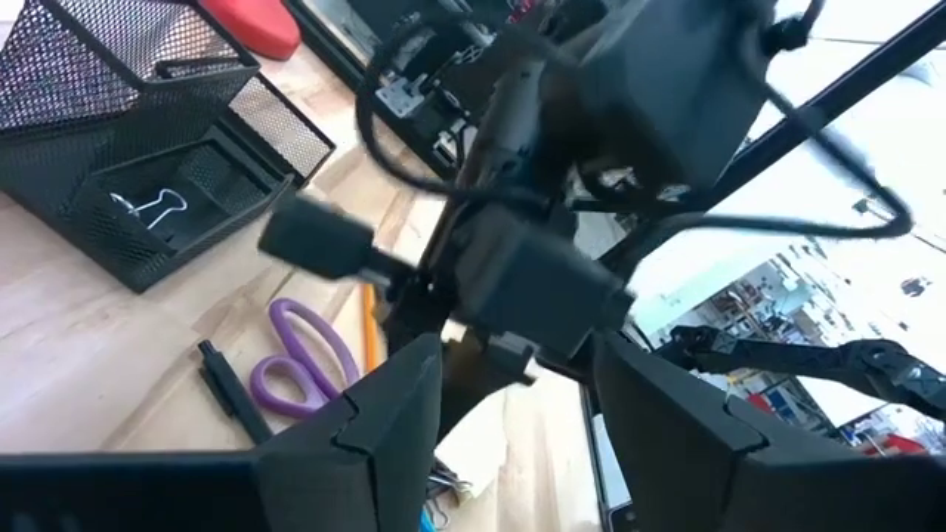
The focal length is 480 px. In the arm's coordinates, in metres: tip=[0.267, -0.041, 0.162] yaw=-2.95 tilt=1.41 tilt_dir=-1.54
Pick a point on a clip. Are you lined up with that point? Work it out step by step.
Clip: pixel (138, 210)
Spot straight below the gripper: below the picture
Error right in the picture ~ -0.111 m
Error up in the picture ~ 0.161 m
Picture right, in the arm's axes = (cos(yaw), sin(yaw)) = (cos(-2.95), sin(-2.95)) = (-0.982, -0.190)
Picture up, in the arm's axes = (-sin(yaw), cos(yaw)) = (0.190, -0.982)
Move = error right * picture right + error up * picture up = -0.111 * (-0.982, -0.190) + 0.161 * (0.190, -0.982) = (0.140, -0.137) m
New position = tip + move = (0.267, -0.041) + (0.140, -0.137) = (0.407, -0.178) m
Distance to move = sqrt(0.140**2 + (-0.137)**2) = 0.196 m
Lined up (within 0.02 m)? 0.196 >= 0.02, so no
